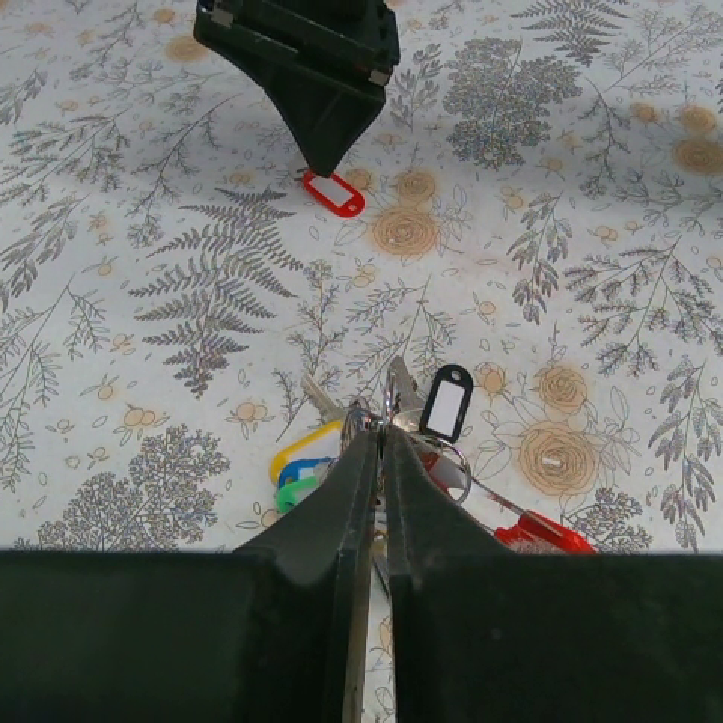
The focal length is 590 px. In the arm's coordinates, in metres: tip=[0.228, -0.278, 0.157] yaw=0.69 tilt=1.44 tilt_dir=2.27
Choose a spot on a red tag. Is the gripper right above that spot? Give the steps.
Red tag: at (333, 192)
Spot straight below the gripper: (384, 575)
Offset right in the image ≈ -0.035 m
Offset up in the image ≈ 0.245 m
Image right, in the arm's axes = (cos(yaw), sin(yaw)) = (cos(0.69), sin(0.69)) = (0.771, 0.637)
Image up, in the arm's axes = (-sin(yaw), cos(yaw)) = (-0.637, 0.771)
Move = offset right × image right + offset up × image up = -0.035 × (0.771, 0.637) + 0.245 × (-0.637, 0.771) = (-0.183, 0.167) m
Goal = tip + move = (0.228, -0.278) + (-0.183, 0.167) = (0.045, -0.111) m
Length of the move = √((-0.183)² + 0.167²) = 0.248 m
Lined up (within 0.02 m)? 0.248 ≥ 0.02, so no
